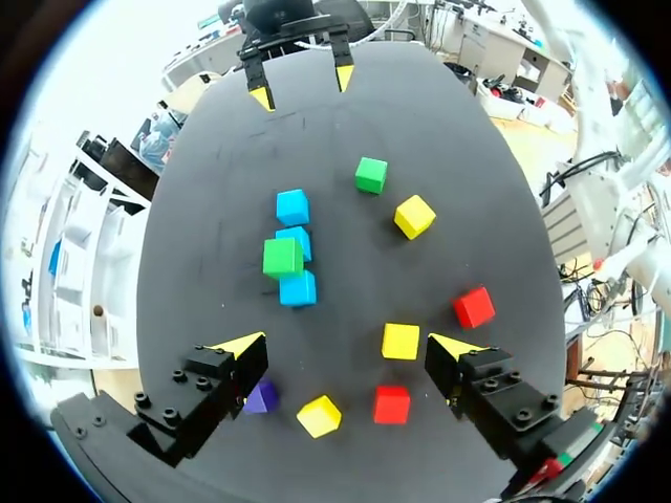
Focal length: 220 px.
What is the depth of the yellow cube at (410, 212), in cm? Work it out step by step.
True size ≈ 3.5 cm
Edges: (402, 203), (425, 229)
Apparent size = √((425 − 402)² + (229 − 203)²) = 35 px
Distance from the camera = focal length × true size / apparent size = 220 × 3.5 / 35 = 22.0 cm
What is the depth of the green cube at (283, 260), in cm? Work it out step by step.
True size ≈ 3.4 cm
Edges: (283, 238), (283, 277)
Apparent size = 277 − 238 = 39 px
Distance from the camera = focal length × true size / apparent size = 220 × 3.4 / 39 = 19.2 cm
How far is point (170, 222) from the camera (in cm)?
29.1
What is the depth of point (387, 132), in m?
0.288
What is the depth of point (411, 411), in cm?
18.5
